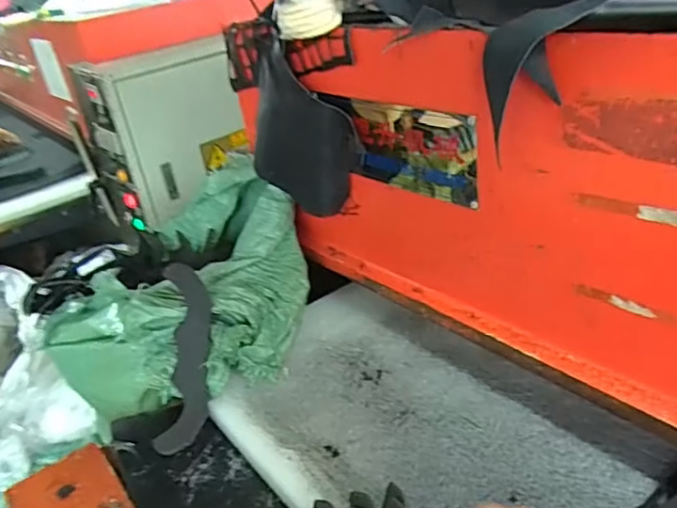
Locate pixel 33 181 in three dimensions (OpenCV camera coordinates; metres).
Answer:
(-0.891, -0.213, 1.710)

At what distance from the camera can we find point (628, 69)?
1.480 ft

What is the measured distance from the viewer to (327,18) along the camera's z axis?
27.15 inches

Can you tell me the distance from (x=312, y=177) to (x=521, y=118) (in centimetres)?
34.7

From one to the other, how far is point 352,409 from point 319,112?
14.73 inches

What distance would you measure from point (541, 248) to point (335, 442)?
1.025 feet

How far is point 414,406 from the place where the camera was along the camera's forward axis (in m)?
0.696

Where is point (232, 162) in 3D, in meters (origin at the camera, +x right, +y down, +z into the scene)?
(-0.178, -0.154, 0.983)

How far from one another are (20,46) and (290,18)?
162.6cm

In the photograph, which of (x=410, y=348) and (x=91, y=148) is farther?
(x=91, y=148)

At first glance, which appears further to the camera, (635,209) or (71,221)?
(71,221)

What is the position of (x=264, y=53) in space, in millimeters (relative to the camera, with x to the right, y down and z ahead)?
(-100, -273, 795)

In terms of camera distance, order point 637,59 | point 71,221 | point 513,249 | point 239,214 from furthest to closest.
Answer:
point 71,221 → point 239,214 → point 513,249 → point 637,59

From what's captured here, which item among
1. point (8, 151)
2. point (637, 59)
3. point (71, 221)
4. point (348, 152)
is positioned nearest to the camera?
point (637, 59)

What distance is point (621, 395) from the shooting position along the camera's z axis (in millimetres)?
559

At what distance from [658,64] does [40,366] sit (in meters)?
1.310

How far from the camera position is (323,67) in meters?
0.732

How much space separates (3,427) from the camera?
4.266 feet

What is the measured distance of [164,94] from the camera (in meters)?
1.230

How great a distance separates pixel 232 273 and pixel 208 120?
0.598 m

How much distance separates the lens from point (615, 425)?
0.619m

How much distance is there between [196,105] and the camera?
127.7 centimetres

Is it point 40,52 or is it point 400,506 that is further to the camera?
point 40,52
